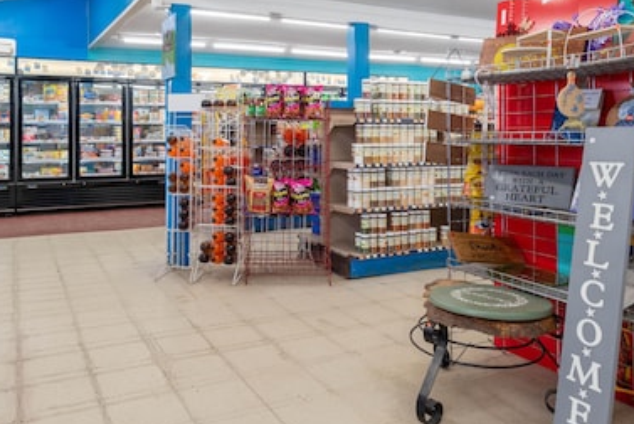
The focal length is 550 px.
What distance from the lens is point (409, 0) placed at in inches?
257

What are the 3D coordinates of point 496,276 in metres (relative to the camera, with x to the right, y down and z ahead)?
(0.92, 0.33, 2.94)

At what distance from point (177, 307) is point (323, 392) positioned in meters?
1.82

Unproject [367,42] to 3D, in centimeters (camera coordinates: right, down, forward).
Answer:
(64, -219, 696)

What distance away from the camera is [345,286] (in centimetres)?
510

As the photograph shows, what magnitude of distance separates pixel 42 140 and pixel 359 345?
734 centimetres

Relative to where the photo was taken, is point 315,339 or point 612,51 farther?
point 315,339

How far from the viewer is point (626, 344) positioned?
2.95 m

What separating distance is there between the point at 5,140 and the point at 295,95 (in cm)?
586

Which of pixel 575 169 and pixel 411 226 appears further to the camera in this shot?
pixel 411 226

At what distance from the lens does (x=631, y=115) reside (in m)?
2.44

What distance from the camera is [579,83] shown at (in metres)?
2.88

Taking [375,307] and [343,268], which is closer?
[375,307]

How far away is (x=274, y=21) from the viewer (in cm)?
685

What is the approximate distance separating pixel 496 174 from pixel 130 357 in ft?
7.88

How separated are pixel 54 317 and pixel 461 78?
333 cm

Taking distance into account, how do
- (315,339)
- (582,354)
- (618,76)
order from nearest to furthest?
1. (582,354)
2. (618,76)
3. (315,339)

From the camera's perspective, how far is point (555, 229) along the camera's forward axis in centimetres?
314

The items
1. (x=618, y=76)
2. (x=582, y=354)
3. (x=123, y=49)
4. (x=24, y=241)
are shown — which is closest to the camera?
(x=582, y=354)

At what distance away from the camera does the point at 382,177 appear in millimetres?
5424

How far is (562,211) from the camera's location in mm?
2618

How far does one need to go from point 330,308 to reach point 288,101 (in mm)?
1997

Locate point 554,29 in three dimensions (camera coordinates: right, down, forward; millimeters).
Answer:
(1123, -876, 2645)
